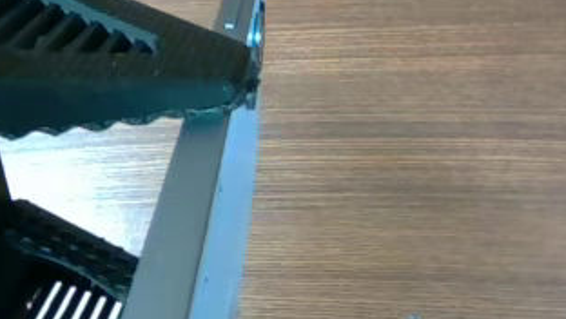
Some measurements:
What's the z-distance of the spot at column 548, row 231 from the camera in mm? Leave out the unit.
395
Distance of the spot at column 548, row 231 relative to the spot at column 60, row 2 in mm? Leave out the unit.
368
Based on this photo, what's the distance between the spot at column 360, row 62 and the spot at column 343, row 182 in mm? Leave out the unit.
96
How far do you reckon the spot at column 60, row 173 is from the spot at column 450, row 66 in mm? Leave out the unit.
309
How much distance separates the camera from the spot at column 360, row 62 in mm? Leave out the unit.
451
